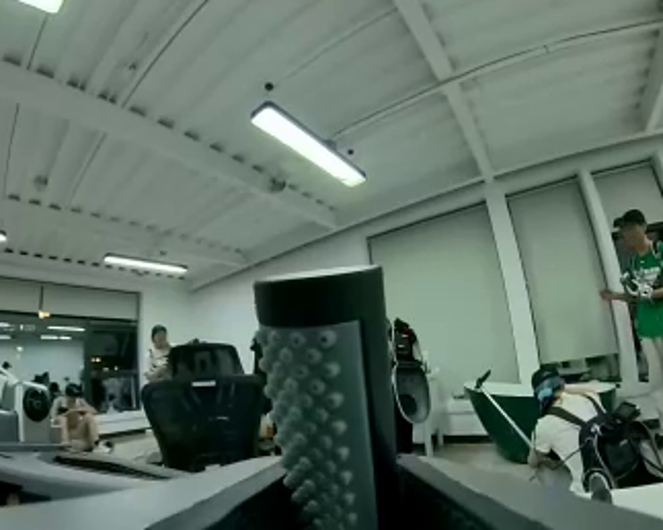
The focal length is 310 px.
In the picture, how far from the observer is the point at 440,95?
2262 mm

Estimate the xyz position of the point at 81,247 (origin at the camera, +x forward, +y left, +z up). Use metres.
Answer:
(4.094, 3.806, 0.362)

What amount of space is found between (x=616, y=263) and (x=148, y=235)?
215.03 inches

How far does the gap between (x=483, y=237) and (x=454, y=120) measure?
54.23 inches

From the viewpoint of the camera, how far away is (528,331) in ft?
8.885

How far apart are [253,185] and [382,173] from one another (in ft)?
4.508

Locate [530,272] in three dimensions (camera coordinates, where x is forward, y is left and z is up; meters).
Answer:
(2.920, -2.097, -0.032)

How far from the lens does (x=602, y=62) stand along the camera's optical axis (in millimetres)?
1725

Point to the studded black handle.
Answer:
(329, 420)

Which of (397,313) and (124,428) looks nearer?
(397,313)

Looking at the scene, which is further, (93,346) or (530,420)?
(93,346)

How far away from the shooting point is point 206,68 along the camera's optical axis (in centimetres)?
187.1

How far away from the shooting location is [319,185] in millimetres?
3475

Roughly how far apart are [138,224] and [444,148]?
12.365 ft

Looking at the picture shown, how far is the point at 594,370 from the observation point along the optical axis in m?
2.388

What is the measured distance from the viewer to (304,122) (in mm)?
2505

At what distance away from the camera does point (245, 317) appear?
510.4 cm

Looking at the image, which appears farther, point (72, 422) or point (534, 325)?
point (72, 422)
